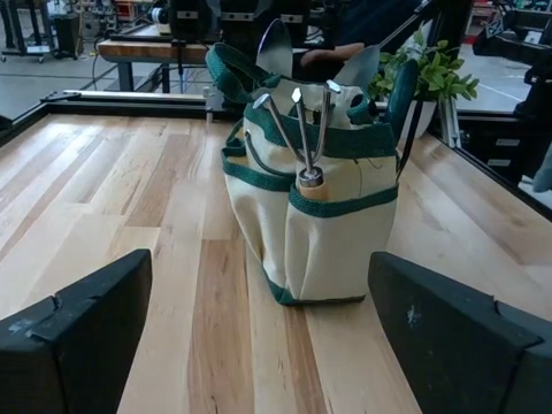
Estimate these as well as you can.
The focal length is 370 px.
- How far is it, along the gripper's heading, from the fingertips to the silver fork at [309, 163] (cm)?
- about 13.5 centimeters
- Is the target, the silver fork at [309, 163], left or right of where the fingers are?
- right
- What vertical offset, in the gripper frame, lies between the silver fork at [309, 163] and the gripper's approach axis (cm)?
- 0.2 centimeters up
